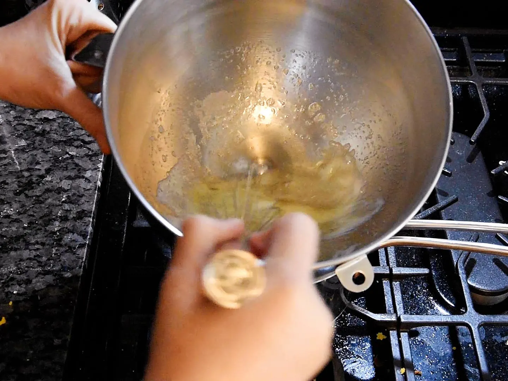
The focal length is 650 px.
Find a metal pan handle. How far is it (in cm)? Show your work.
Position in the image: (91, 49)
Opposite edges: (65, 57), (110, 43)
Span in pixels = sqrt((110 - 65)^2 + (57 - 43)^2) = 47 px
Physical span ≈ 3.3 cm
Distance from the camera = focal length * physical span / span in pixels = 650 * 3.3 / 47 = 45.6 cm
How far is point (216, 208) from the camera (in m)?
0.511
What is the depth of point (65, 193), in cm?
51.9
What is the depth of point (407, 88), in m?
0.505
